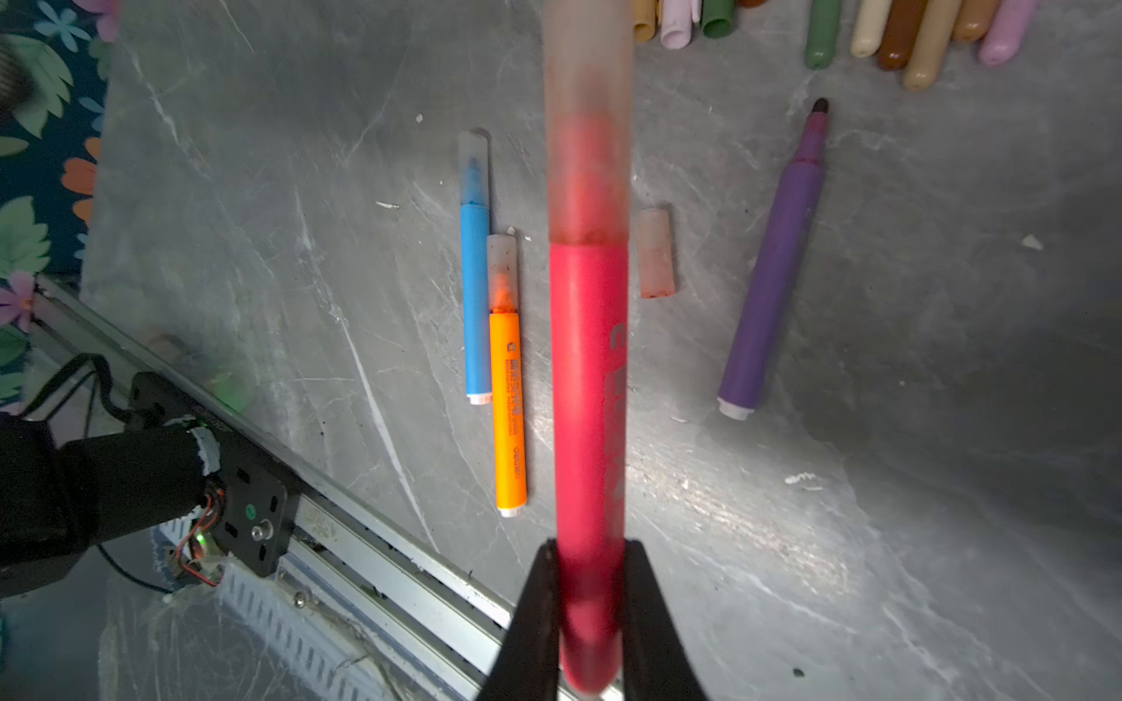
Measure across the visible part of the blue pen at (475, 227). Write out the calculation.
True span ≈ 13.9 cm
Opposite edges: (473, 132), (480, 404)
Span in pixels = √((480 − 473)² + (404 − 132)²) = 272 px
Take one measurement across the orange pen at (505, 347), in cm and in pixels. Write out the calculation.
True span ≈ 13.6 cm
Opposite edges: (501, 234), (512, 516)
Span in pixels = √((512 − 501)² + (516 − 234)²) = 282 px
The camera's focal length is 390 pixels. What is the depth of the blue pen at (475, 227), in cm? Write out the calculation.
Distance = focal length × true span / span in pixels = 390 × 13.9 / 272 = 19.9 cm
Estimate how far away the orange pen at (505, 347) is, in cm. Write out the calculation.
Distance = focal length × true span / span in pixels = 390 × 13.6 / 282 = 18.8 cm
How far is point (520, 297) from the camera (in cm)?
21.1
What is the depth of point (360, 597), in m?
0.25
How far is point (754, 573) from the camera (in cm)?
17.3
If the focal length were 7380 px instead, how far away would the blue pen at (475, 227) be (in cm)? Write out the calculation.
Distance = focal length × true span / span in pixels = 7380 × 13.9 / 272 = 377.1 cm
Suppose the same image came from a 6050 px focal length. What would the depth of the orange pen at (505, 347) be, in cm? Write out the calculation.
Distance = focal length × true span / span in pixels = 6050 × 13.6 / 282 = 291.8 cm
